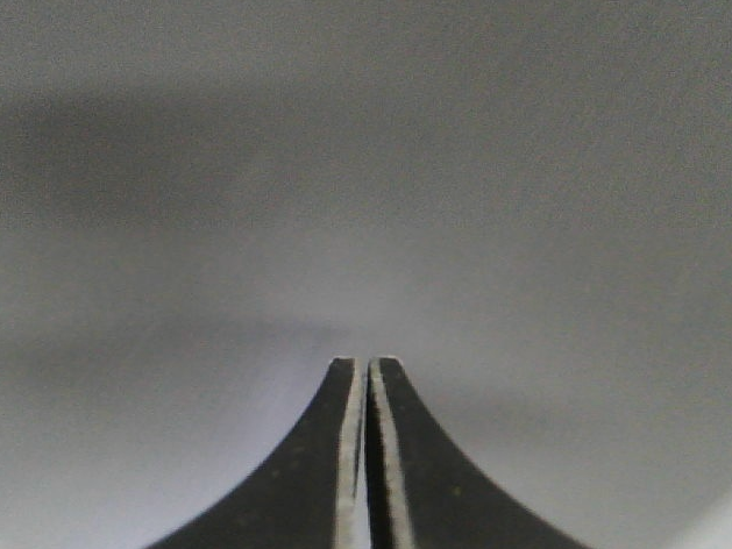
Input: What's the camera depth reading for the point at (5, 194) in metres?
Output: 0.131 m
Input: Does the point at (333, 405) or the point at (440, 251) sit farther from the camera?
Output: the point at (440, 251)
Input: How far away does the point at (1, 387) sit from the point where this was shot in metres?
Output: 0.146 m
Input: Report the depth value at the point at (274, 335). (Unit: metres)
Output: 0.152 m
Input: I'd like the distance from the camera to the point at (278, 390). (Unit: metres)
Output: 0.157 m
Input: Let me know the depth of the point at (177, 494). (Unit: metres)
Output: 0.165 m
Input: So how far is the point at (1, 387) from the point at (440, 251) in metres?
Output: 0.114 m
